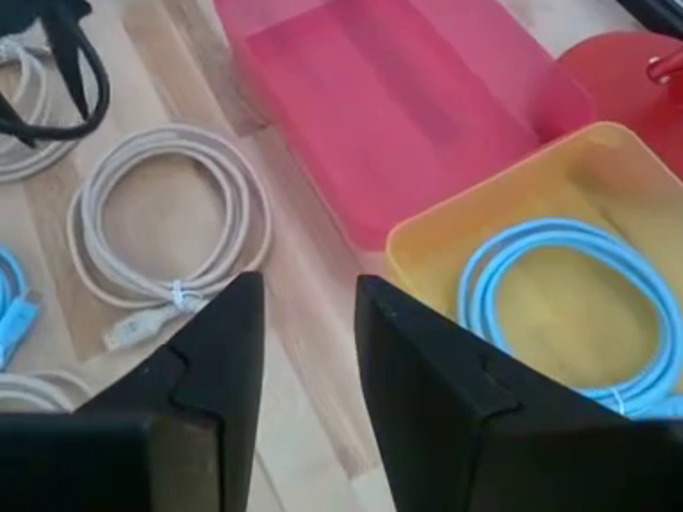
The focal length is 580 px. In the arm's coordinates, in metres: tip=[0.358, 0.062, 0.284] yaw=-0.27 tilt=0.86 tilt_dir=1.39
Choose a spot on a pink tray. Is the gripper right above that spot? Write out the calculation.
Pink tray: at (411, 88)
Where the gripper would land: (320, 449)
Error right in the picture ≈ 0.090 m
Error up in the picture ≈ 0.280 m
Picture right, in the arm's axes = (cos(yaw), sin(yaw)) = (cos(-0.27), sin(-0.27)) = (0.964, -0.267)
Picture up, in the arm's axes = (-sin(yaw), cos(yaw)) = (0.267, 0.964)
Move = error right * picture right + error up * picture up = 0.090 * (0.964, -0.267) + 0.280 * (0.267, 0.964) = (0.162, 0.246) m
Goal = tip + move = (0.358, 0.062) + (0.162, 0.246) = (0.520, 0.308) m
Distance to move = sqrt(0.162^2 + 0.246^2) = 0.295 m
Lined up (within 0.02 m)? 0.295 >= 0.02, so no
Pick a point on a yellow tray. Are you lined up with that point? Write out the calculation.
Yellow tray: at (573, 313)
Where the gripper would land: (320, 449)
Error right in the picture ≈ 0.176 m
Error up in the picture ≈ 0.084 m
Picture right, in the arm's axes = (cos(yaw), sin(yaw)) = (cos(-0.27), sin(-0.27)) = (0.964, -0.267)
Picture up, in the arm's axes = (-sin(yaw), cos(yaw)) = (0.267, 0.964)
Move = error right * picture right + error up * picture up = 0.176 * (0.964, -0.267) + 0.084 * (0.267, 0.964) = (0.192, 0.034) m
Goal = tip + move = (0.358, 0.062) + (0.192, 0.034) = (0.550, 0.096) m
Distance to move = sqrt(0.192^2 + 0.034^2) = 0.195 m
Lined up (within 0.02 m)? 0.195 >= 0.02, so no
